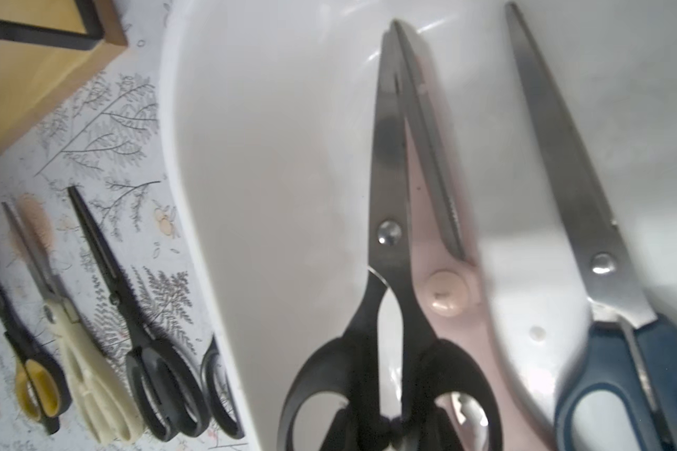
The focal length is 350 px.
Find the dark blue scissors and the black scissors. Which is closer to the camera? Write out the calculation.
Dark blue scissors: pixel (631, 333), depth ≈ 11.2 cm
Black scissors: pixel (166, 390), depth ≈ 23.8 cm
Comparison: 11.2 < 23.8
Closer to the camera: dark blue scissors
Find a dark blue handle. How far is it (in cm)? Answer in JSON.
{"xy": [676, 362], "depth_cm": 10.6}
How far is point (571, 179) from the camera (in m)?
0.111
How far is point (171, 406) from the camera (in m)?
0.238
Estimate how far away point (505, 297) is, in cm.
13.2
